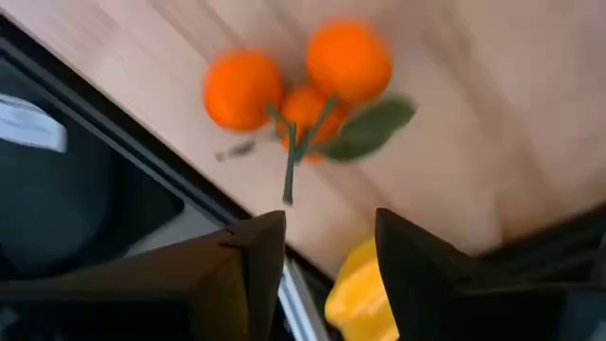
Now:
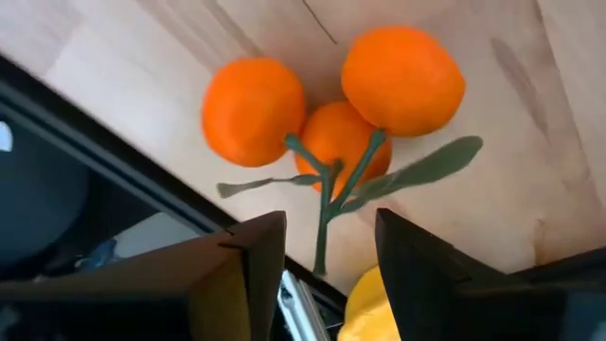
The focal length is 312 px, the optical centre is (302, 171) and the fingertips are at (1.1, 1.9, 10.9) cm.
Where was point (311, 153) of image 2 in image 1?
[285, 114]
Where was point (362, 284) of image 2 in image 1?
[349, 262]
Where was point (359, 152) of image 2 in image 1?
[318, 112]
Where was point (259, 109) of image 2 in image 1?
[246, 88]
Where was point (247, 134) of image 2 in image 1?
[237, 107]
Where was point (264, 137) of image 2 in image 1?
[250, 109]
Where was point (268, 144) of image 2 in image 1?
[253, 113]
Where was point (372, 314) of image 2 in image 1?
[355, 279]
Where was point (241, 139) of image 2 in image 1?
[233, 111]
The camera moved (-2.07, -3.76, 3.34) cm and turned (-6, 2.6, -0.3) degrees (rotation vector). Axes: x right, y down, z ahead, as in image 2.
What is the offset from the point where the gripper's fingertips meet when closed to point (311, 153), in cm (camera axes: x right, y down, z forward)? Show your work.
Match in image 1: (285, 114)
Lens distortion: small
With the camera's turn undone = (285, 114) rotated by (6, -2.6, 0.3) degrees = (271, 79)
Disparity in y = 79 − 153 = -74 px
Pixels from centre = 79 − 171 = -92 px
Depth = (focal length × move down − pixels from centre × move ahead) ÷ disparity = (312 × (-3.76) − (-92) × 3.34) ÷ (-74) = (-1173.12 − (-307.28)) ÷ (-74) = -865.84 ÷ (-74) = 11.7 cm
Right of the camera = (x − centre x) × depth ÷ focal length = (311 − 302) × 11.7 ÷ 312 = 0.3 cm
Down from the camera = (y − centre y) × depth ÷ focal length = (153 − 171) × 11.7 ÷ 312 = -0.7 cm
From the fingertips = (right, down, depth) − fingertips = (0.3, -0.7, 11.7) − (1.1, 1.9, 10.9) = (-0.8, -2.6, 0.8) cm
If I closed now, would that point be between the fingertips? no
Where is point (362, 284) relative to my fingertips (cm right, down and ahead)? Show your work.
Match in image 1: (349, 262)
Lens distortion: small
With the camera's turn undone = (349, 262) rotated by (6, -2.6, 0.3) degrees = (333, 227)
Disparity in y = 227 − 284 = -57 px
Pixels from centre = 227 − 171 = 56 px
Depth = (focal length × move down − pixels from centre × move ahead) ÷ disparity = (312 × (-3.76) − 56 × 3.34) ÷ (-57) = (-1173.12 − 187.04) ÷ (-57) = -1360.16 ÷ (-57) = 23.9 cm
Right of the camera = (x − centre x) × depth ÷ focal length = (362 − 302) × 23.9 ÷ 312 = 4.6 cm
Down from the camera = (y − centre y) × depth ÷ focal length = (284 − 171) × 23.9 ÷ 312 = 8.7 cm
From the fingertips = (right, down, depth) − fingertips = (4.6, 8.7, 23.9) − (1.1, 1.9, 10.9) = (3.5, 6.8, 13.0) cm
If I closed now, would that point be between the fingertips? no
